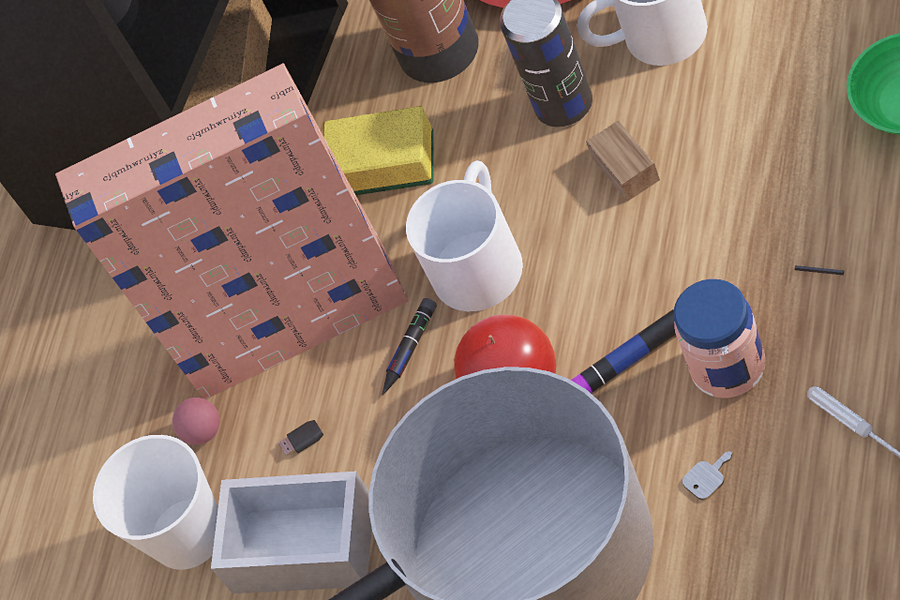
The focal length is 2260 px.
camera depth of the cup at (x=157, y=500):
187 cm
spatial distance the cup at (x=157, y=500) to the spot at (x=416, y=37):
46 cm
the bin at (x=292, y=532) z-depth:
184 cm
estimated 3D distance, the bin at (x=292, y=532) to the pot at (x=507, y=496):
18 cm
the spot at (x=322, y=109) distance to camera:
206 cm
